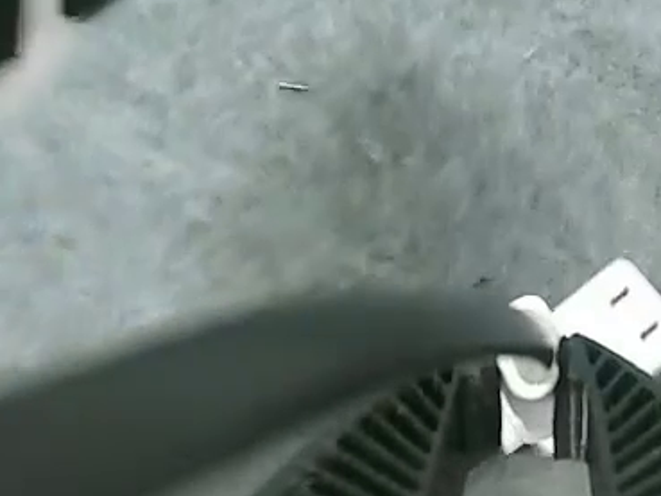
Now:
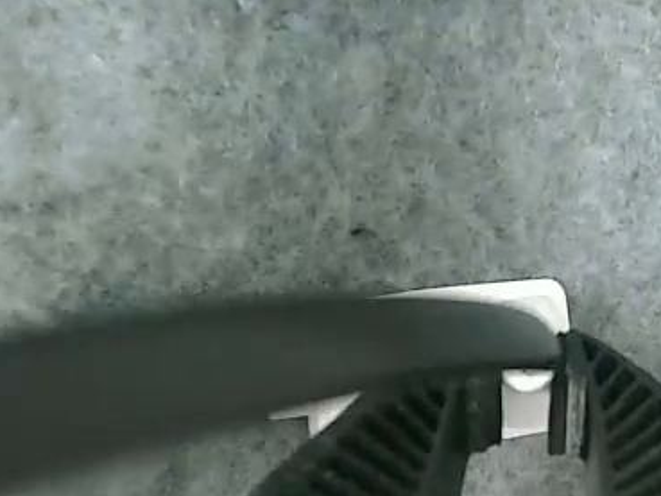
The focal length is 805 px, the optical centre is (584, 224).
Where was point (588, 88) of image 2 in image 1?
[608, 149]
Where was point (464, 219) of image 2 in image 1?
[552, 255]
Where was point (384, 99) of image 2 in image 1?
[474, 193]
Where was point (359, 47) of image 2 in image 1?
[449, 165]
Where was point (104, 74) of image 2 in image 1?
[296, 225]
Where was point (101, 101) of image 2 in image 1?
[297, 243]
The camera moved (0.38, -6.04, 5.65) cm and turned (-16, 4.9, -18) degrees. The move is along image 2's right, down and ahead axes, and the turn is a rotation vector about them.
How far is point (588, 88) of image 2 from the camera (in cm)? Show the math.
In image 1: (608, 149)
Lens distortion: small
Corrected for the turn = (608, 149) rotated by (16, -4.9, 18) degrees = (599, -85)
Shift in y = -85 - 88 = -173 px
Pixels from centre = -85 - 224 = -309 px
Depth = (focal length × move down - pixels from centre × move ahead) / shift = (805 × (-6.04) - (-309) × 5.65) / (-173) = (-4862.2 - (-1745.85)) / (-173) = -3116.35 / (-173) = 18.0 cm
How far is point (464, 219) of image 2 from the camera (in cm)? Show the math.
In image 1: (552, 255)
Lens distortion: small
Corrected for the turn = (552, 255) rotated by (16, -4.9, 18) degrees = (509, 6)
Shift in y = 6 - 219 = -213 px
Pixels from centre = 6 - 224 = -218 px
Depth = (focal length × move down - pixels from centre × move ahead) / shift = (805 × (-6.04) - (-218) × 5.65) / (-213) = (-4862.2 - (-1231.7)) / (-213) = -3630.5 / (-213) = 17.0 cm
